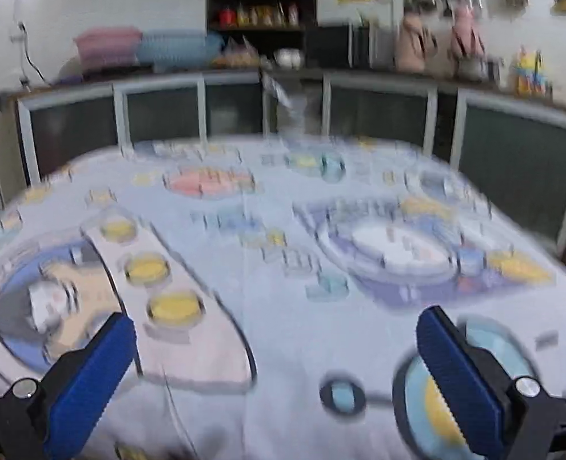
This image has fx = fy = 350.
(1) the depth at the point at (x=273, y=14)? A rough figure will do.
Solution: 225 cm.
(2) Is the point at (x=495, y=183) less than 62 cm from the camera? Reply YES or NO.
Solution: NO.
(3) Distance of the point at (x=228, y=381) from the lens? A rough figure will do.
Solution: 22 cm.
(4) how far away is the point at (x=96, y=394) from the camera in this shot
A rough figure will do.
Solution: 8 cm.
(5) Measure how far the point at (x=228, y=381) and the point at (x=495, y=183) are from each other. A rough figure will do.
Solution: 146 cm.
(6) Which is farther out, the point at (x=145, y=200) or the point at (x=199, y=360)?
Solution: The point at (x=145, y=200).
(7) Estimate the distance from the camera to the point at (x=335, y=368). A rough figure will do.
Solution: 23 cm.
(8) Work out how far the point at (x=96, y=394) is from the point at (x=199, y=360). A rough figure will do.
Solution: 16 cm.
